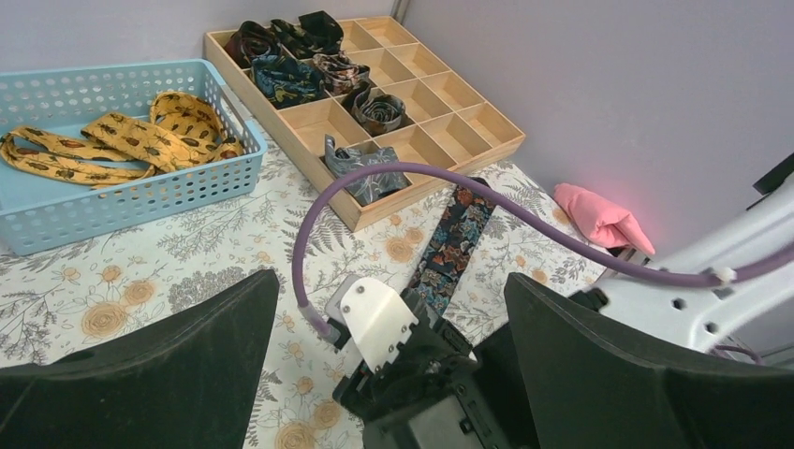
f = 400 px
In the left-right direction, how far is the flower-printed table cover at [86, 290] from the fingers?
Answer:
Left 33.5 centimeters
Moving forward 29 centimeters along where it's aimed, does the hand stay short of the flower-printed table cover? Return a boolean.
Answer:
False
